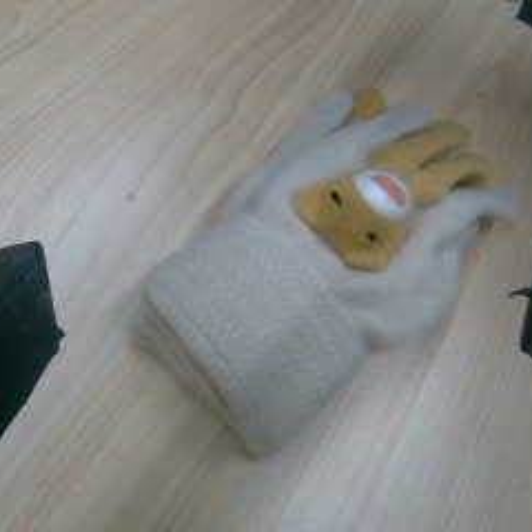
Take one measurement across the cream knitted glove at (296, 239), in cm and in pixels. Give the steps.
Actual size ≈ 8.7 cm
Edges: (241, 184), (399, 343)
Size in pixels = √((399 − 241)² + (343 − 184)²) = 224 px
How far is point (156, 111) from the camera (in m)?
0.244
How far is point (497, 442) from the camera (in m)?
0.202
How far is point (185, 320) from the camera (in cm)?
16.2
